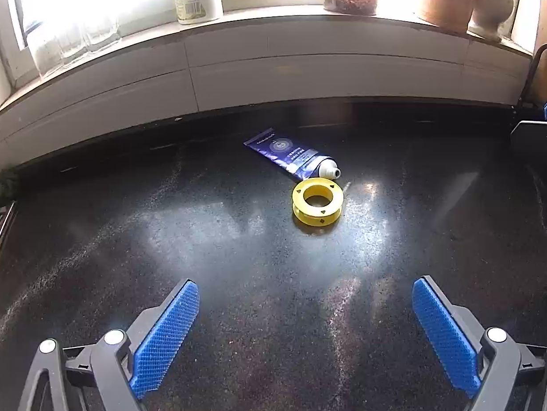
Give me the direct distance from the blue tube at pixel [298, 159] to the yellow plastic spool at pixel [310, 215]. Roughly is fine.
10 centimeters
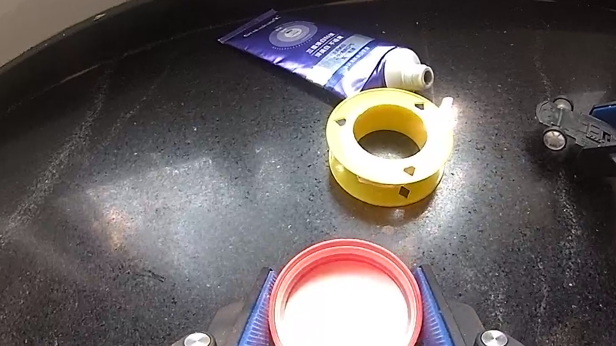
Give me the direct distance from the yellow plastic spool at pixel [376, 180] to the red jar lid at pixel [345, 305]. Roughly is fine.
5 centimeters
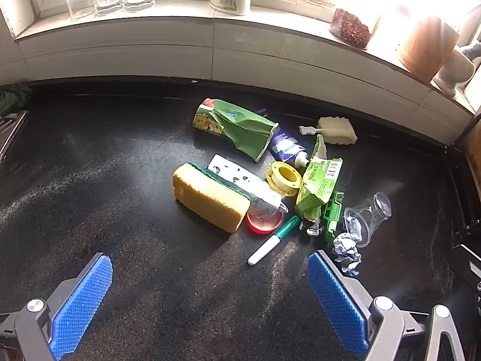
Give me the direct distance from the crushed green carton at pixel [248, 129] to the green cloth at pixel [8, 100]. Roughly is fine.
58 centimeters
